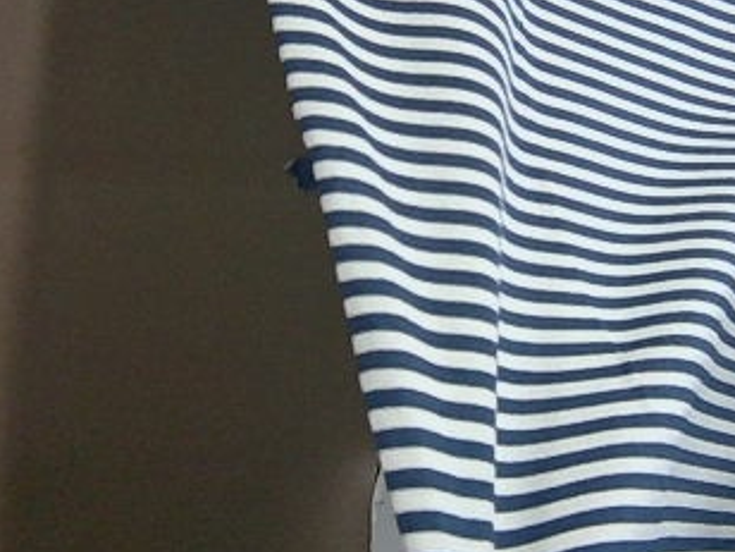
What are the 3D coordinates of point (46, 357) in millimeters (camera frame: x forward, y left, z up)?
(329, 93, -23)

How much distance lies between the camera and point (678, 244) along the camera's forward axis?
0.897 ft

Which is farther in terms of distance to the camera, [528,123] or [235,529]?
[235,529]

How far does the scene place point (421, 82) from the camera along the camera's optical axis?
22.4 cm

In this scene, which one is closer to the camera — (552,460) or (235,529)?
(552,460)

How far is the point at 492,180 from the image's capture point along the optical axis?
0.225m

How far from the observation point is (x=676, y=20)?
0.308m

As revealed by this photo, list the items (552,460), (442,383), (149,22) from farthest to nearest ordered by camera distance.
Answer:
(149,22)
(552,460)
(442,383)

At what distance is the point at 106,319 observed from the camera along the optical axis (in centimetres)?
33.0

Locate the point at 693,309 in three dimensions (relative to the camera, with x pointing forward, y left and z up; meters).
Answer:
(0.266, -0.078, -0.008)

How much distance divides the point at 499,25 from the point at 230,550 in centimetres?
18.5

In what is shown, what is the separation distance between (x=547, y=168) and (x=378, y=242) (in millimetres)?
83

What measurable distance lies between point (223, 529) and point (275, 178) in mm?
108

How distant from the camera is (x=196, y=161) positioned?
329mm

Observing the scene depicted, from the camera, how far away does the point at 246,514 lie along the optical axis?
34.6 centimetres

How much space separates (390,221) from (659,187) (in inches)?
4.17

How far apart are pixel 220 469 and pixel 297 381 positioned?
35mm

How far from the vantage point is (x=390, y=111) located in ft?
0.717

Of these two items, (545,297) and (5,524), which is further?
(5,524)

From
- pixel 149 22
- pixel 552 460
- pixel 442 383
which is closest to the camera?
pixel 442 383

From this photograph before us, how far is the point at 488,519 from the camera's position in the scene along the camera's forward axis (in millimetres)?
193

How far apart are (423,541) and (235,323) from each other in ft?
0.540

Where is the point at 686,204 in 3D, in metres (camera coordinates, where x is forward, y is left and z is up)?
(0.283, -0.082, 0.018)
